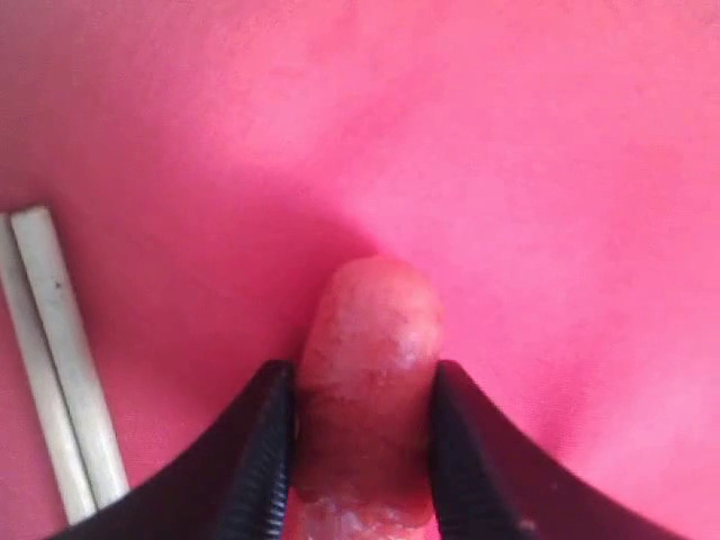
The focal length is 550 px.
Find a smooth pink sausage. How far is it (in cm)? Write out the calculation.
Location: (366, 370)
Opposite edges: (298, 395), (428, 403)
Size in the image = √((428 - 298)² + (403 - 395)²) = 130 px
Actual size ≈ 2.5 cm
Depth = focal length × actual size / size in the image = 550 × 2.5 / 130 = 10.6 cm
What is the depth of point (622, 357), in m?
0.13
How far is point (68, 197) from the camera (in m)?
0.12
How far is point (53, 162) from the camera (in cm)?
11.3
